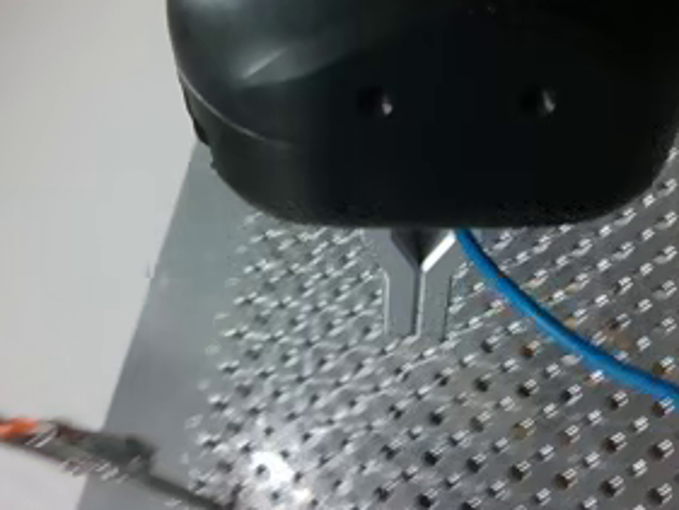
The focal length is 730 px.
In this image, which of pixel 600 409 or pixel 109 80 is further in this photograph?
pixel 109 80

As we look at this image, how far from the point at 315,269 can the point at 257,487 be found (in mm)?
118

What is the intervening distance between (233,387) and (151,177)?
0.16 metres

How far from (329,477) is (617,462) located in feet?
0.43

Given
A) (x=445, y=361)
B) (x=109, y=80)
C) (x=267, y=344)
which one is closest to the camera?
(x=445, y=361)

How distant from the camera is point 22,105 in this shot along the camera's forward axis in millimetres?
522

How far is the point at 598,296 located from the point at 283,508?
18.5 cm

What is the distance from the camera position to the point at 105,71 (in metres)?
0.52

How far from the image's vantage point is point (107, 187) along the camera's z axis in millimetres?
473

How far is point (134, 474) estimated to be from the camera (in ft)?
0.84

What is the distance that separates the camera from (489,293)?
0.37 metres

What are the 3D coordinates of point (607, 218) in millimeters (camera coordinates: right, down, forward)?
(140, -19, 381)

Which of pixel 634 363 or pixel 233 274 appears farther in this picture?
pixel 233 274

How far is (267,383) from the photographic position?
0.38 m

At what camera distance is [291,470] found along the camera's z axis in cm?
35.4

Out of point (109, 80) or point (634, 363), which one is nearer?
point (634, 363)

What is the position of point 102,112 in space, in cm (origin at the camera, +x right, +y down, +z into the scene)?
(-15.9, -9.6, 50.5)

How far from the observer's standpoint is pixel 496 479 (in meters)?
0.33

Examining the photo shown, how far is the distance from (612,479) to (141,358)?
9.64 inches

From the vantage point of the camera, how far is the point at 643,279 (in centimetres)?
36.0

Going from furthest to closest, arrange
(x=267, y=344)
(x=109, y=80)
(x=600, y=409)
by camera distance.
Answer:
(x=109, y=80), (x=267, y=344), (x=600, y=409)

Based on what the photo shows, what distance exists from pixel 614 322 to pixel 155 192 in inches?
11.07

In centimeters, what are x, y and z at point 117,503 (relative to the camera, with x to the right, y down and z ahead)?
(-11.0, 12.3, 36.4)
